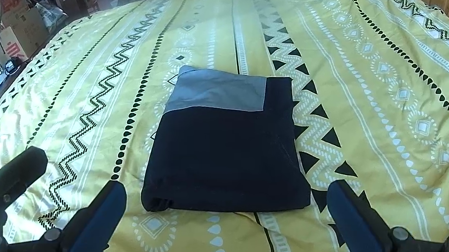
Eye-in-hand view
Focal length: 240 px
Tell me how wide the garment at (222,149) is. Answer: 230 millimeters
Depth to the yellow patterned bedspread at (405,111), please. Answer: 390 millimeters
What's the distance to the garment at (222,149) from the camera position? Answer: 360 millimeters
